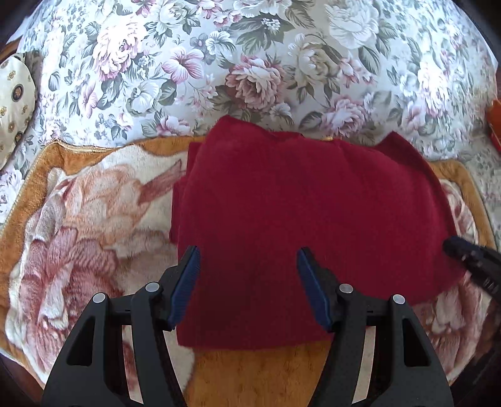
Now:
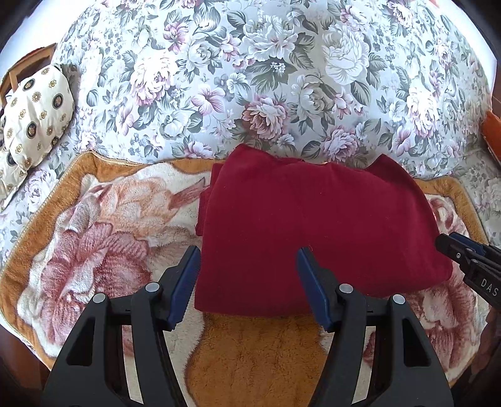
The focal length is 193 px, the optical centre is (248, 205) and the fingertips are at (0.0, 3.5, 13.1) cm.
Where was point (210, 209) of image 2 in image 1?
[189, 202]
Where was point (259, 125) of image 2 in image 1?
[247, 92]
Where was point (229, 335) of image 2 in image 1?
[225, 367]
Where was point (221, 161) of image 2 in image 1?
[200, 138]
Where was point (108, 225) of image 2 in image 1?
[73, 230]
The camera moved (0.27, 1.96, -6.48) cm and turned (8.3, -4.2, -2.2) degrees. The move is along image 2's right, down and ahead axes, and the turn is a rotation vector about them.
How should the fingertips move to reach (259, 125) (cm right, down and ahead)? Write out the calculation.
Same point in image 1: (247, 92)
Lens distortion: too large to triangulate
Depth by eye ≈ 32.5 cm
Right of the camera ≈ 2.1 cm
Down from the camera ≈ -14.2 cm
Offset = (right, down, depth) - fingertips = (2.1, -14.2, 32.5) - (0.0, 3.5, 13.1) = (2.1, -17.7, 19.4) cm
Between the fingers? no
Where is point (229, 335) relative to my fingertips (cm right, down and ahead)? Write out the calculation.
Same point in image 1: (225, 367)
Lens distortion: too large to triangulate
Depth by eye ≈ 16.6 cm
Right of the camera ≈ -1.9 cm
Down from the camera ≈ 13.5 cm
Offset = (right, down, depth) - fingertips = (-1.9, 13.5, 16.6) - (0.0, 3.5, 13.1) = (-1.9, 10.0, 3.5) cm
Between the fingers? no
